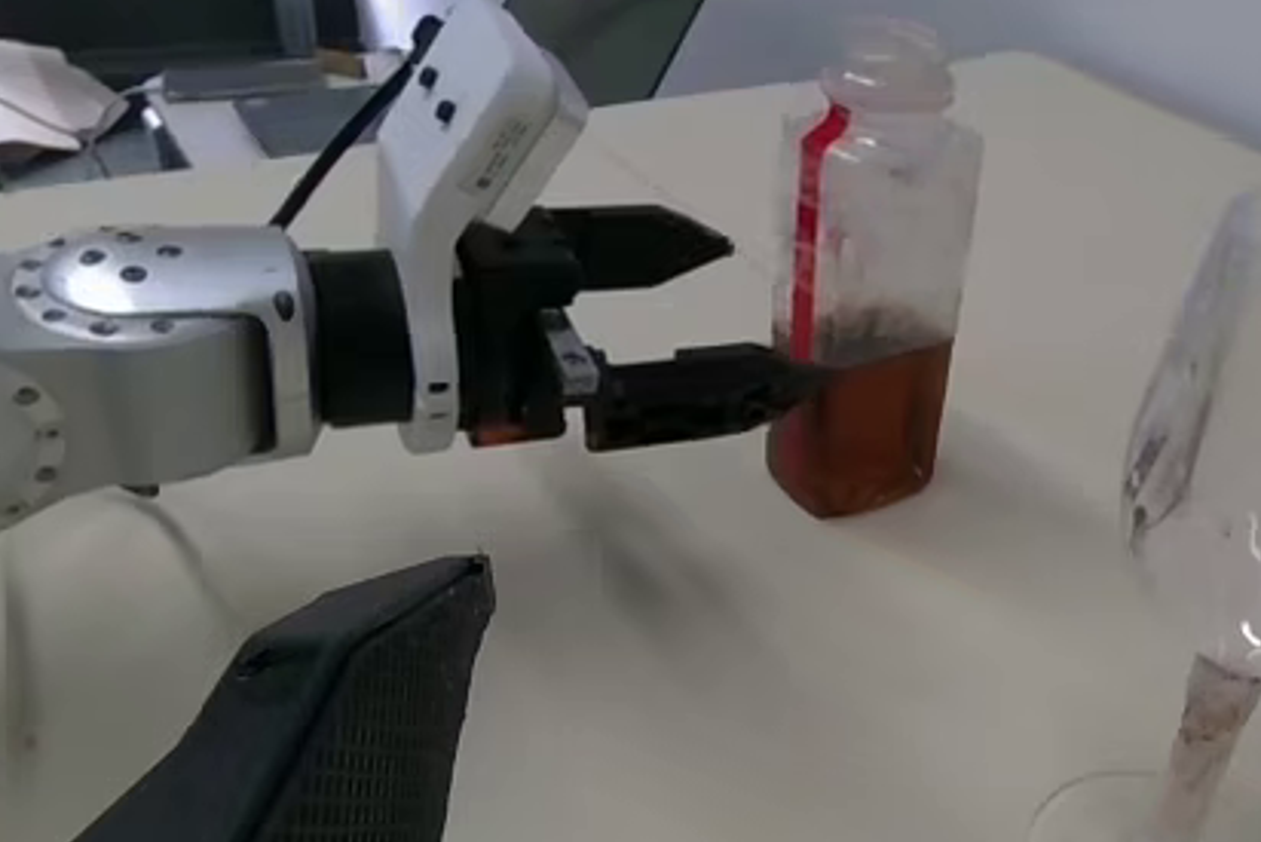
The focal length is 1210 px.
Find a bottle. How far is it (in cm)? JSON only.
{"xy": [883, 172], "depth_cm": 34.1}
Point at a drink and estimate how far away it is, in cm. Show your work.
Position in the image: (855, 451)
Edges: (769, 465), (940, 407)
Apparent span = √((940 − 769)² + (465 − 407)²) = 181 px
Actual span ≈ 6.1 cm
Distance = focal length × actual span / apparent span = 1210 × 6.1 / 181 = 40.8 cm
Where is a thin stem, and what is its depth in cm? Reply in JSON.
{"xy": [1222, 696], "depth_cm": 25.4}
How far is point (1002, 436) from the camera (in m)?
0.455
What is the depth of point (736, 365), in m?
0.341
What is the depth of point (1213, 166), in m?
0.701
